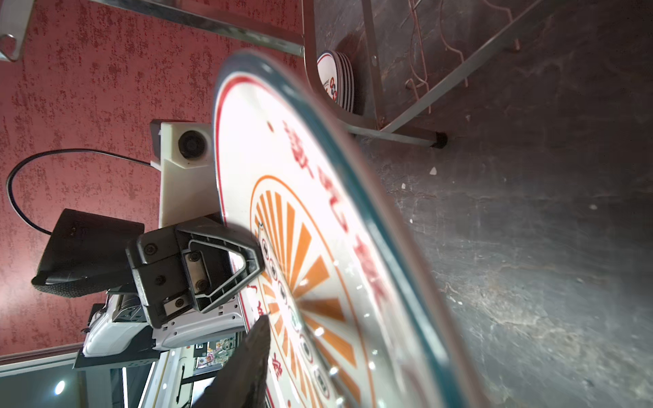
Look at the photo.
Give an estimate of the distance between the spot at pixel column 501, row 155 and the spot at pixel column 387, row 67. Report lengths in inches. About 8.3 in, straight-line.
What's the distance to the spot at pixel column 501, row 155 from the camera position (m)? About 0.194 m.
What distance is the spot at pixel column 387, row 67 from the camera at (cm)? It's 33.6 cm away.
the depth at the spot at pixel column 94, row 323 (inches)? 13.1 in or so.
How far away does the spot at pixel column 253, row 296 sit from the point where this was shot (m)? I'd estimate 0.174 m.
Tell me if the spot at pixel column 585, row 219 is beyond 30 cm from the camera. no
